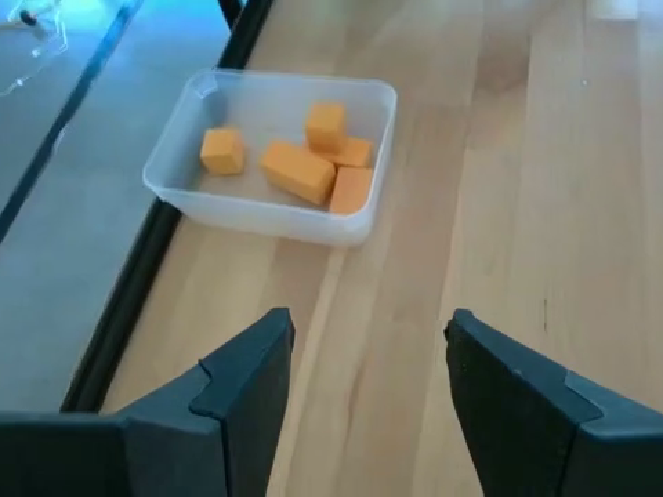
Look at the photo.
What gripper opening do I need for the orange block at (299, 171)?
~1.5 in
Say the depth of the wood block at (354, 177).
~15.3 in
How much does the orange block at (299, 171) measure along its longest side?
~2.7 in
